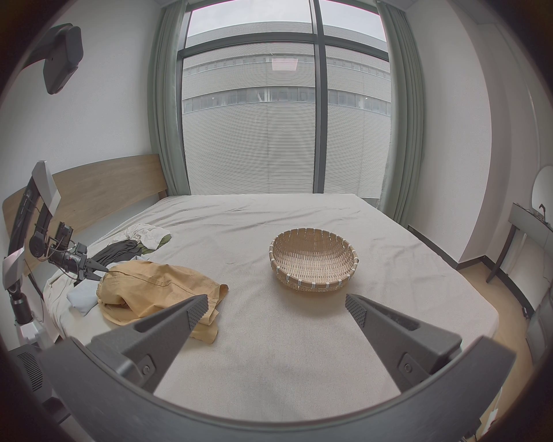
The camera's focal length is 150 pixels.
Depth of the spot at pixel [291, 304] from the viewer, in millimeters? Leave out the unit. 351
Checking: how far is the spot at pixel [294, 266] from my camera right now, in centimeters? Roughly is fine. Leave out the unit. 48
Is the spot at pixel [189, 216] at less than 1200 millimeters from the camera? Yes.
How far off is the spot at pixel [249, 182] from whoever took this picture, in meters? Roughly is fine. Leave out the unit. 1.48
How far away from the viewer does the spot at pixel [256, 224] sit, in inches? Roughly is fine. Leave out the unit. 31
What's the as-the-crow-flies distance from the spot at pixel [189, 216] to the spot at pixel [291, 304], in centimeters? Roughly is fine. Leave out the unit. 86
